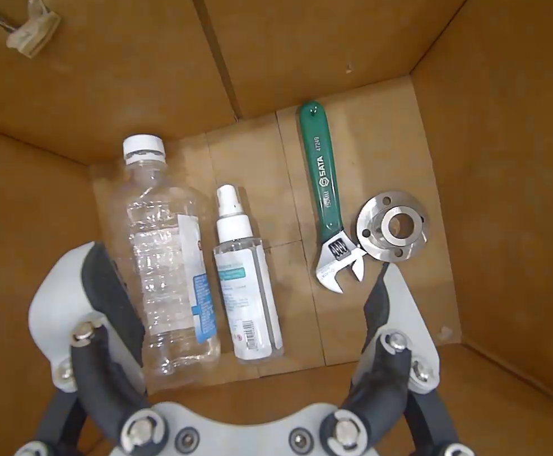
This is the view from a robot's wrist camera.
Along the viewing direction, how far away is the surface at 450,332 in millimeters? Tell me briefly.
228 mm from the camera.
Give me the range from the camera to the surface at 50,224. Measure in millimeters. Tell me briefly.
Depth: 174 mm.
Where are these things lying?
On the bottom of a cardboard box
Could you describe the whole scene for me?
A gripper with two grey and black fingers reaches down into a cardboard box. On the bottom of the box, from left to right, are a clear plastic bottle with a white cap, a smaller clear spray bottle with a label, an adjustable wrench with a green handle, and a round metal flange with holes in it.
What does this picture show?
It shows a gripper above two clear plastic bottles, a green-handled adjustable wrench and a round metal flange lying in a cardboard box.
